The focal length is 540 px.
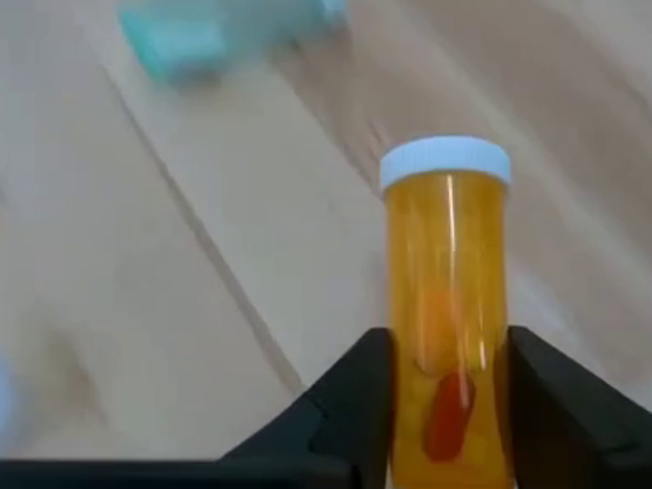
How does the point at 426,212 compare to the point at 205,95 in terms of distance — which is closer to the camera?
the point at 426,212

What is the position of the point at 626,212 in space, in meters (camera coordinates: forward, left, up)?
(0.129, -0.076, 0.008)

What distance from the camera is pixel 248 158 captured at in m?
0.156

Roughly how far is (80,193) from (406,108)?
0.316 ft

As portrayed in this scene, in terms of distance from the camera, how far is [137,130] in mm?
168

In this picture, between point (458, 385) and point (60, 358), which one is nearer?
point (458, 385)

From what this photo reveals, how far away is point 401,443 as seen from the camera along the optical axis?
3.51 inches

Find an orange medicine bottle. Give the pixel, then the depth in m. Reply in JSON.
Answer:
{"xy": [449, 318], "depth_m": 0.090}

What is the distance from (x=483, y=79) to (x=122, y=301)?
117 millimetres

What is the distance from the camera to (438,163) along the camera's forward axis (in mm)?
95

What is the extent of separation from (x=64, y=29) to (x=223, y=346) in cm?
12.5

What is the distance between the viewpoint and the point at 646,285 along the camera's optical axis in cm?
12.2

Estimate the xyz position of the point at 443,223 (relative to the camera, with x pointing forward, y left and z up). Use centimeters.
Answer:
(9.4, -2.1, 0.4)

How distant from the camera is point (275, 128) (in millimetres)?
159

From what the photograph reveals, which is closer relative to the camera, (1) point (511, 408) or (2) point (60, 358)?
(1) point (511, 408)

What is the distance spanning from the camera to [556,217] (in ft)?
0.435

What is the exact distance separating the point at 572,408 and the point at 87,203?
0.141 metres

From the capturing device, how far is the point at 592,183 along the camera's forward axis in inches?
5.27
